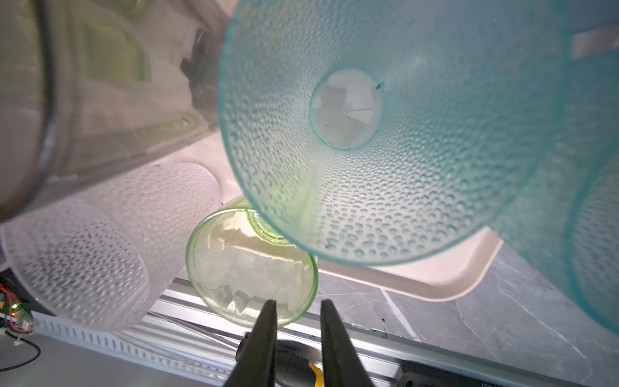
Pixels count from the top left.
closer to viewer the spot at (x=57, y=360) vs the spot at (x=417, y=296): spot at (x=417, y=296)
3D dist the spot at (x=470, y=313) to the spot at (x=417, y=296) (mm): 61
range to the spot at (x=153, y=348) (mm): 277
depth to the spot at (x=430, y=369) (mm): 237
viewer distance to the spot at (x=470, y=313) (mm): 202
